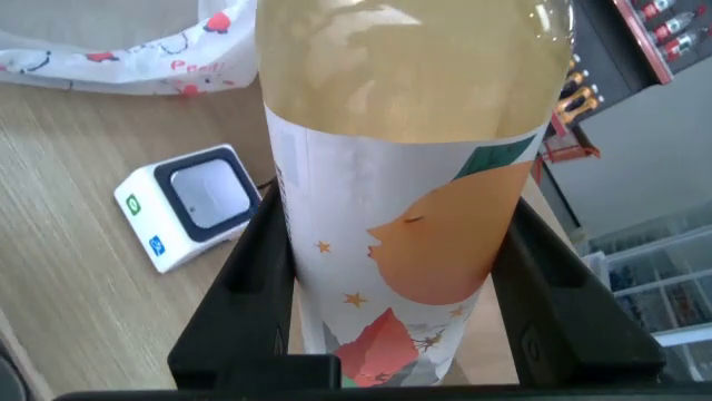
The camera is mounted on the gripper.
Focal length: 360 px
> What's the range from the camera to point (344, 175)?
From where the picture was taken, point (344, 175) is about 7 cm away.
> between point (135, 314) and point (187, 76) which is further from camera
Of point (135, 314) and point (187, 76), the one with the larger depth is point (187, 76).
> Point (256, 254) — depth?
Looking through the camera, point (256, 254) is about 9 cm away.
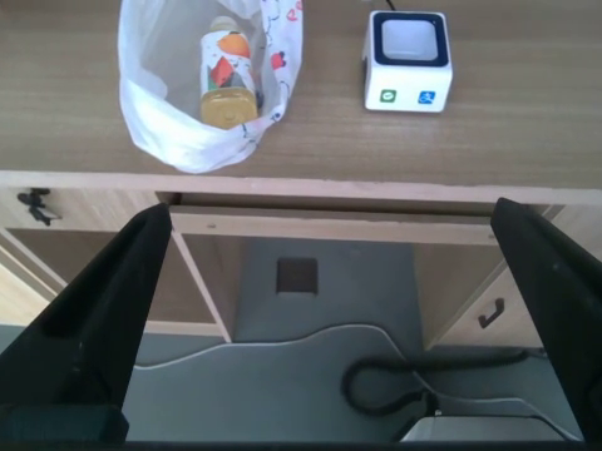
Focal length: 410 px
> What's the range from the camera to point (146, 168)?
From where the picture was taken, point (146, 168) is about 46 cm away.
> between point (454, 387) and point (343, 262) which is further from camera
Of point (454, 387) and point (343, 262), the one with the larger depth is point (343, 262).
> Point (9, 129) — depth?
Looking through the camera, point (9, 129) is about 50 cm away.
